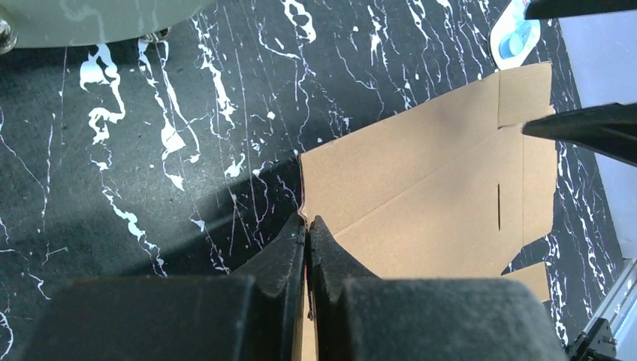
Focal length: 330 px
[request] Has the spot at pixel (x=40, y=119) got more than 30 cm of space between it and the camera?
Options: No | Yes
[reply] No
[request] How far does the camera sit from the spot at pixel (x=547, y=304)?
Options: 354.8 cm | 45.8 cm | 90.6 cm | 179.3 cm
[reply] 45.8 cm
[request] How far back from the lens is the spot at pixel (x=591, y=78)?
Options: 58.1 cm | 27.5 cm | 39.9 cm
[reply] 58.1 cm
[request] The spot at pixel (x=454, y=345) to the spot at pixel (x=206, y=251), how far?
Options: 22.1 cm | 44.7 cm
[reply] 22.1 cm
